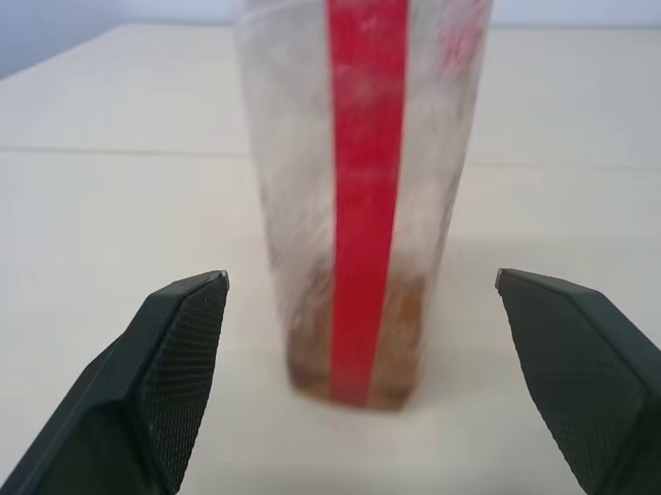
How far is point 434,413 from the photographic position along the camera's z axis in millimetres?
122

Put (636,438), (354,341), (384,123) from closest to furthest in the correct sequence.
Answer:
(636,438), (384,123), (354,341)

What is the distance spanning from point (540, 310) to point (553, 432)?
0.076 feet

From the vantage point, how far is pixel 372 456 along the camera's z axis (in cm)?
11.4

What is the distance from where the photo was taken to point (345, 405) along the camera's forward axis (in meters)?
0.129

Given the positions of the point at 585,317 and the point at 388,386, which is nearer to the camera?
the point at 585,317

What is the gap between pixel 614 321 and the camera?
0.221 feet

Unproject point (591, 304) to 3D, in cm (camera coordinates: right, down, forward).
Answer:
(4.6, 1.0, 7.2)

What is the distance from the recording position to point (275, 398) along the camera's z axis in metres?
0.124

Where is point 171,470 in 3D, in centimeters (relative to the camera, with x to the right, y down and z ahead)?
(-2.7, 3.7, 6.7)

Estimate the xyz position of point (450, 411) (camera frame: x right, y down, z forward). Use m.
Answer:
(0.036, 0.049, 0.122)

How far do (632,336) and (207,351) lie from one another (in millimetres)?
77

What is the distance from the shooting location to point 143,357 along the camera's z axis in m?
0.062

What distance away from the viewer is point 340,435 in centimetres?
11.8

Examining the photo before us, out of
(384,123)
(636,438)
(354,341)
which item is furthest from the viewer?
(354,341)

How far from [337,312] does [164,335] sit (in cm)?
5.5

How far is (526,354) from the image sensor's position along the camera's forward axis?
3.45 inches

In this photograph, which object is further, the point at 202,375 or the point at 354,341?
the point at 354,341

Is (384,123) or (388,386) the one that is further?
(388,386)

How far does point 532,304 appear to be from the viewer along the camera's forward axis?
0.086 m

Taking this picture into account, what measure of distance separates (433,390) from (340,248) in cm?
6.1

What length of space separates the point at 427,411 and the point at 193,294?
82mm
